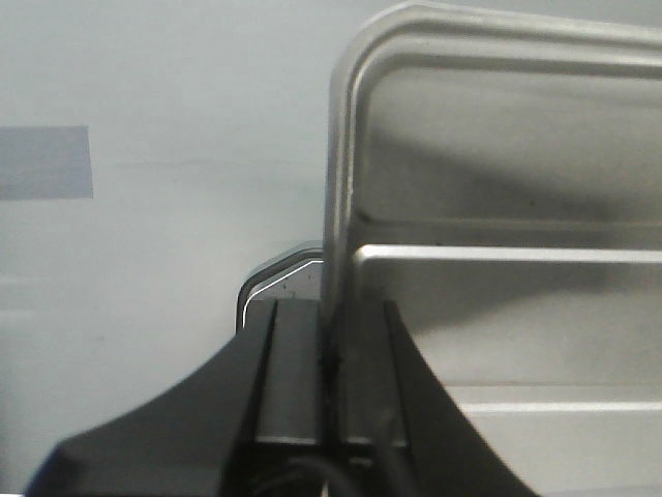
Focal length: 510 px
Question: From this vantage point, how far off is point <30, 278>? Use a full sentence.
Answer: The distance between the camera and point <30, 278> comes out to 38.6 inches.

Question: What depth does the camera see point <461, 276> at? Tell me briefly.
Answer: The distance between the lens and point <461, 276> is 5.9 inches.

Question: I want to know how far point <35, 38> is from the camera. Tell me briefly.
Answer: Along the camera's viewing axis, point <35, 38> is 34.4 inches out.

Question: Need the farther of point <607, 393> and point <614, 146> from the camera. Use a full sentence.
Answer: Between point <607, 393> and point <614, 146>, the object deeper in the scene is point <607, 393>.

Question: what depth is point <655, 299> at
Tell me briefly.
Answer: Looking through the camera, point <655, 299> is about 6.5 inches away.

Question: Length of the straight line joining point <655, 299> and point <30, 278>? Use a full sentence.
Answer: The direct distance between point <655, 299> and point <30, 278> works out to 41.4 inches.

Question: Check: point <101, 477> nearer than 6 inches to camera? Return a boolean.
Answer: True

